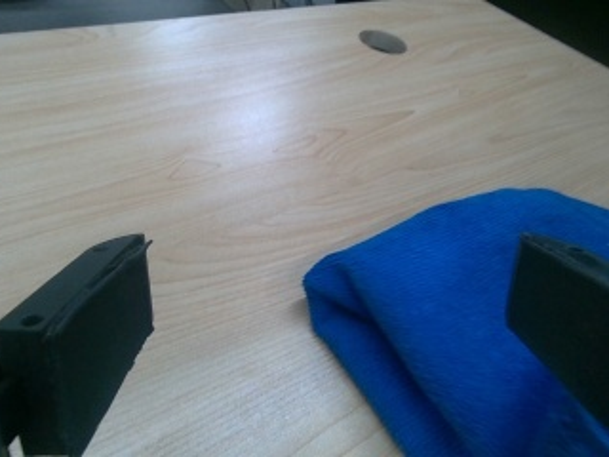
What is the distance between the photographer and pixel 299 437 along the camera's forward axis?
0.513 feet

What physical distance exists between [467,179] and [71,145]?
0.251 metres

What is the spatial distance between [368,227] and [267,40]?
0.714ft

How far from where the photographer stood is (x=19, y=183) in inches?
8.06

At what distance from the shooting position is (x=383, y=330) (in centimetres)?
16.8

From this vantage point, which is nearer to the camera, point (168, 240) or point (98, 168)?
point (168, 240)

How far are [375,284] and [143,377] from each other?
99 millimetres

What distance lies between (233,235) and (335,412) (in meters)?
0.098

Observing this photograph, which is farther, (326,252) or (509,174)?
(509,174)

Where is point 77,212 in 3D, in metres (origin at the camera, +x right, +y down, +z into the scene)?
(-0.114, -0.008, 0.201)

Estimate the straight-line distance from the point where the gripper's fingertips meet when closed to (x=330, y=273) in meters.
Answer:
0.068

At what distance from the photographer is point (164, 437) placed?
0.146 meters

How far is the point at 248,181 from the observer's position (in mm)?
241

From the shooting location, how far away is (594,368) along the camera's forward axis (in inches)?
2.89

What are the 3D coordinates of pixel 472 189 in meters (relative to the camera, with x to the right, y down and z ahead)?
(0.112, -0.026, 0.282)

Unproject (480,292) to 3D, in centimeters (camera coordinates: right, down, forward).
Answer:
(7.5, 2.7, 18.0)

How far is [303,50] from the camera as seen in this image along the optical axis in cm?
36.4

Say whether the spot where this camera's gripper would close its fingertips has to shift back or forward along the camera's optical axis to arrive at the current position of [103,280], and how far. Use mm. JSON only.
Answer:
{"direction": "back", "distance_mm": 42}

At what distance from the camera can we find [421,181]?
0.275 m

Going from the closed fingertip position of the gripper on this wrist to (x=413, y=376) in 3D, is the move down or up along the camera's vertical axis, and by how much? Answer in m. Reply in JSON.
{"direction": "down", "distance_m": 0.049}

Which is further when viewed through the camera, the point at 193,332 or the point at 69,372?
the point at 193,332

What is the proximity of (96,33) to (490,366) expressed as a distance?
34.7 centimetres

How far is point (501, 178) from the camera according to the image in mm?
297

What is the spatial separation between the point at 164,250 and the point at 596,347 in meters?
0.172

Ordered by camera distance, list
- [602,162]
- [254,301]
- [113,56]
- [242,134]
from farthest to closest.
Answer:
1. [602,162]
2. [113,56]
3. [242,134]
4. [254,301]

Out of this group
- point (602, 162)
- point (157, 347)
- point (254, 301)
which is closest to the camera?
point (157, 347)

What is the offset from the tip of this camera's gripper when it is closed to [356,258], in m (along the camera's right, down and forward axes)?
(0.018, 0.005, 0.064)
